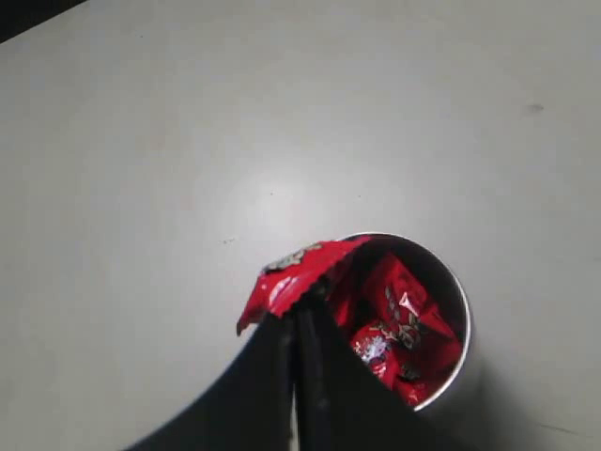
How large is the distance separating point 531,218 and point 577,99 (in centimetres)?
8.9

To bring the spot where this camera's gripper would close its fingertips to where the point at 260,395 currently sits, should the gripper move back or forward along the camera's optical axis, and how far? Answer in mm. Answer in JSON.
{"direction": "back", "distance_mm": 47}

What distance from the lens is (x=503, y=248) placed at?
242 millimetres

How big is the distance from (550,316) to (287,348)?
0.178 metres

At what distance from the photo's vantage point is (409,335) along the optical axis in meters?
0.165

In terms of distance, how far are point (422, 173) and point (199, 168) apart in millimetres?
157

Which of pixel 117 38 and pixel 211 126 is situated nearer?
pixel 211 126

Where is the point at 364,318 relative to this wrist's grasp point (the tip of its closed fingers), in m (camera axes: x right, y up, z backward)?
(0.026, -0.012, -0.062)

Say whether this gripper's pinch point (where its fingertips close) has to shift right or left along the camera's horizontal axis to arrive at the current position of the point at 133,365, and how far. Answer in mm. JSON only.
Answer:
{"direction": "left", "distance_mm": 93}

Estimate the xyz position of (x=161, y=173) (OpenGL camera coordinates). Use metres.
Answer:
(-0.102, 0.024, -0.345)

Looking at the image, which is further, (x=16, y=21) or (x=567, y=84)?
(x=16, y=21)

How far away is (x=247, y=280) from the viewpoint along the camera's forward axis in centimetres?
27.4

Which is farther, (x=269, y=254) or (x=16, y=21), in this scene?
(x=16, y=21)

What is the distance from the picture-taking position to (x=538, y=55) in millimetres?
305

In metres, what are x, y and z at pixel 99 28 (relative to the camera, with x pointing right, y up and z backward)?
(-0.210, 0.187, -0.492)

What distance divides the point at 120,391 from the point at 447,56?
0.978ft

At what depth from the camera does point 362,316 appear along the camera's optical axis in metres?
0.183

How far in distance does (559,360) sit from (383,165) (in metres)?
0.141

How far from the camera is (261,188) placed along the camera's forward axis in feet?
1.018

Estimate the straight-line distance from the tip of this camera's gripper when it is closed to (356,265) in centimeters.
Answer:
7.0

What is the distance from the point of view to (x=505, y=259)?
238mm

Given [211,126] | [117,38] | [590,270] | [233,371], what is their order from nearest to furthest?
[233,371], [590,270], [211,126], [117,38]

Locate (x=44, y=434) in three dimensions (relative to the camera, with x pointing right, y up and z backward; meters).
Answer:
(-0.140, -0.126, -0.257)

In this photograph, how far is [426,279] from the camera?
176mm

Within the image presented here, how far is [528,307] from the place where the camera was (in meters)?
0.223

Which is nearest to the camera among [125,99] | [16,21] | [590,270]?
[590,270]

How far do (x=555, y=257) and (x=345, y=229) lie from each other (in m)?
0.109
